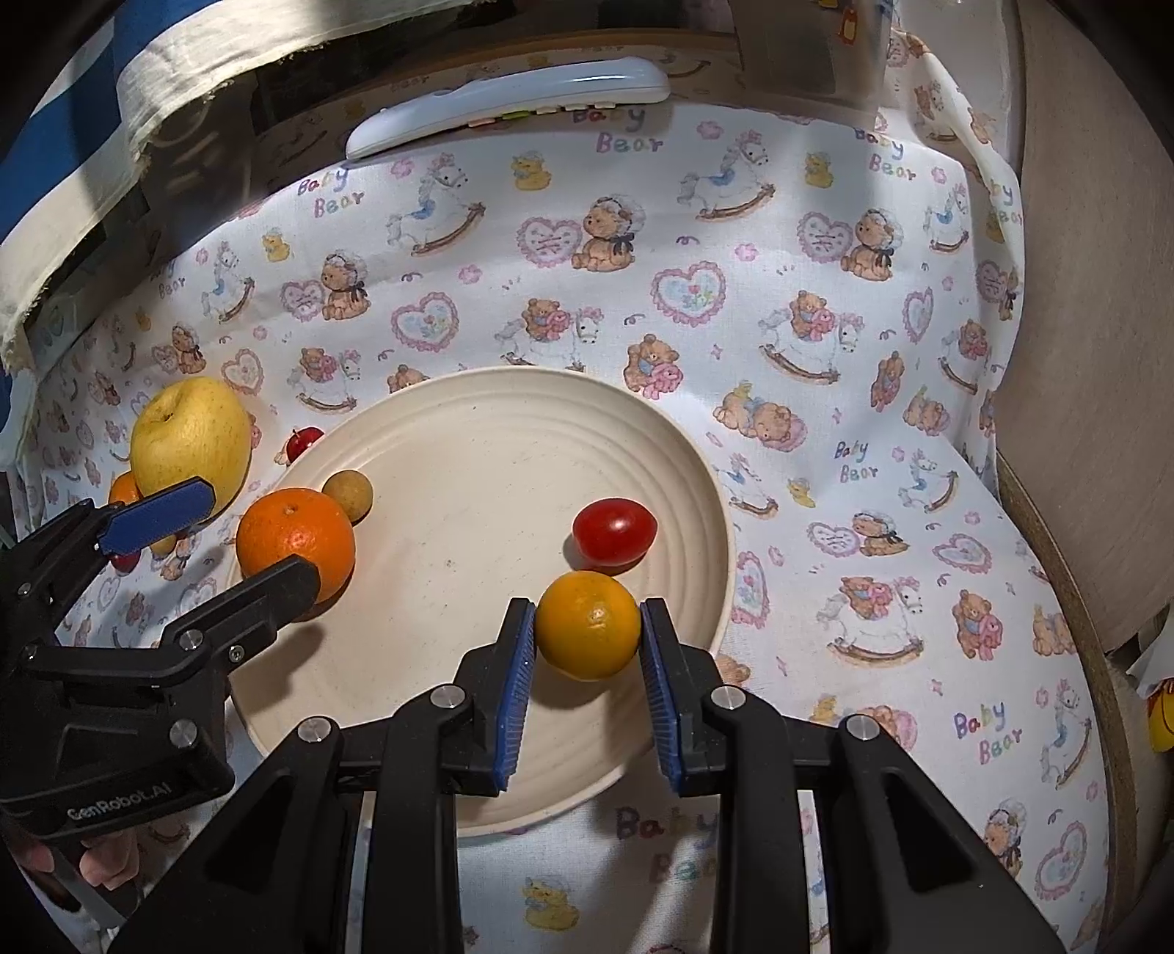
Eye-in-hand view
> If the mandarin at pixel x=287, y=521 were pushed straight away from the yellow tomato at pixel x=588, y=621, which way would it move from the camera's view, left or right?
left
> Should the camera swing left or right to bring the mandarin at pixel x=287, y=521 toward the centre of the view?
left
